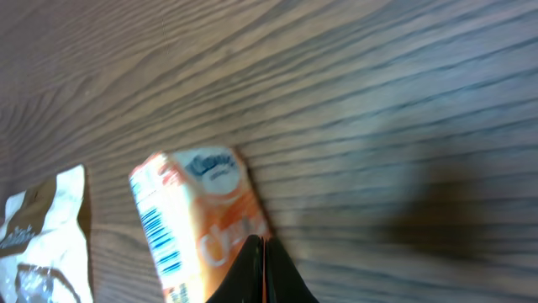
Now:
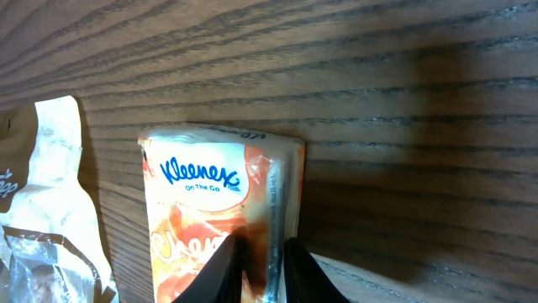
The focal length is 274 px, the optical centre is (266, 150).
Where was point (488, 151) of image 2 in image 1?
[279, 153]
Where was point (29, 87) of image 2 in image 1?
[55, 166]
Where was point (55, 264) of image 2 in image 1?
[49, 298]
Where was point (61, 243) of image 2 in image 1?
[58, 277]
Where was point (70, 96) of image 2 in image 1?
[80, 166]
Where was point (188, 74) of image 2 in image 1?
[147, 140]
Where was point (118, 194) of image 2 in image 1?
[104, 231]
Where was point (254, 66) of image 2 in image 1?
[178, 130]
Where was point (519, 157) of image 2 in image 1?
[291, 153]
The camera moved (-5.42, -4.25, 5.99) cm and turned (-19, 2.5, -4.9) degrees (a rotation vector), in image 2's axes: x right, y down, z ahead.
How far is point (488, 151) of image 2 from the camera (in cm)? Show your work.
Same point in image 1: (279, 153)
Lens distortion: small
Corrected for the turn = (279, 153) rotated by (19, -2.5, 4.9) degrees = (271, 60)
Disparity in x = 271 - 488 = -217 px
Pixels from centre = 271 - 266 = 5 px
Depth = (focal length · move right - pixels from centre · move ahead) / disparity = (274 · (-5.42) - 5 · 5.99) / (-217) = (-1485.08 - 29.95) / (-217) = -1515.03 / (-217) = 7.0 cm
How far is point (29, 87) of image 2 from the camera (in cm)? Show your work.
Same point in image 1: (55, 166)
Lens distortion: small
Corrected for the turn = (55, 166) rotated by (19, -2.5, 4.9) degrees = (27, 51)
Disparity in y = 51 - 87 = -36 px
Pixels from centre = 51 - 150 = -99 px
Depth = (focal length · move down - pixels from centre · move ahead) / disparity = (274 · (-4.25) - (-99) · 5.99) / (-36) = (-1164.5 - (-593.01)) / (-36) = -571.49 / (-36) = 15.9 cm
